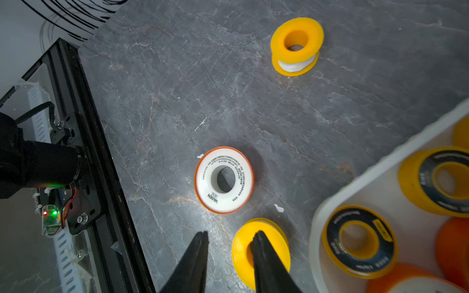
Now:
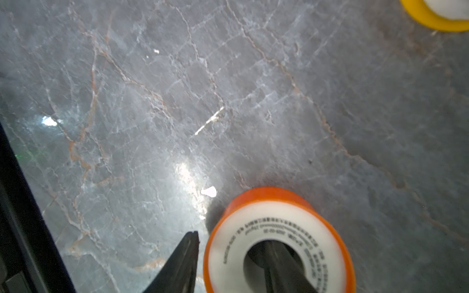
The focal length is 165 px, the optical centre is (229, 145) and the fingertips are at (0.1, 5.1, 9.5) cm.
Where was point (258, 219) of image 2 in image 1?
[216, 157]
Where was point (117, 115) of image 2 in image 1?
[160, 127]
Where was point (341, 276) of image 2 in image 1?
[250, 177]
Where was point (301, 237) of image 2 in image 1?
[233, 161]
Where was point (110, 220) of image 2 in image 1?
[153, 178]
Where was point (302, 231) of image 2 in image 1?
[233, 159]
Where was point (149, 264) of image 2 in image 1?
[171, 198]
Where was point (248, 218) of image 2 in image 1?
[212, 157]
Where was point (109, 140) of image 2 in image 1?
[156, 139]
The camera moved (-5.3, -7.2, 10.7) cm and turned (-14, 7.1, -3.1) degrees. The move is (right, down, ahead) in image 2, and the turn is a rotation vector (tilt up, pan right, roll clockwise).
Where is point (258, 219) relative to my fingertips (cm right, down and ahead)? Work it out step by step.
Match in image 1: (216, 157)
Lens distortion: small
With the camera's turn undone = (216, 157) rotated by (14, -7.1, 3.1) degrees = (195, 115)
Shift in y = 115 − 219 = -104 px
Pixels from centre = 115 − 145 = -30 px
Depth = (focal length × move down − pixels from centre × move ahead) ÷ shift = (165 × (-7.2) − (-30) × 10.7) ÷ (-104) = (-1188 − (-321)) ÷ (-104) = -867 ÷ (-104) = 8.3 cm
Right of the camera ≈ 1.5 cm
Down from the camera ≈ 3.5 cm
Offset = (right, down, depth) − fingertips = (1.5, 3.5, 8.3) − (0.1, 5.1, 9.5) = (1.4, -1.6, -1.2) cm
Would closing now pinch that exact spot? no
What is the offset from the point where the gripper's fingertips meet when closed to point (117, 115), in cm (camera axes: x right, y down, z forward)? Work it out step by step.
Match in image 1: (160, 127)
Lens distortion: small
With the camera's turn undone = (160, 127) rotated by (14, -7.1, 3.1) degrees = (131, 77)
Shift in y = 77 − 115 = -38 px
Pixels from centre = 77 − 145 = -68 px
Depth = (focal length × move down − pixels from centre × move ahead) ÷ shift = (165 × (-7.2) − (-68) × 10.7) ÷ (-38) = (-1188 − (-727.6)) ÷ (-38) = -460.4 ÷ (-38) = 12.1 cm
Right of the camera = (x − centre x) × depth ÷ focal length = (117 − 229) × 12.1 ÷ 165 = -8.2 cm
Down from the camera = (y − centre y) × depth ÷ focal length = (115 − 145) × 12.1 ÷ 165 = -2.2 cm
Offset = (right, down, depth) − fingertips = (-8.2, -2.2, 12.1) − (0.1, 5.1, 9.5) = (-8.3, -7.3, 2.6) cm
Would closing now pinch that exact spot? no
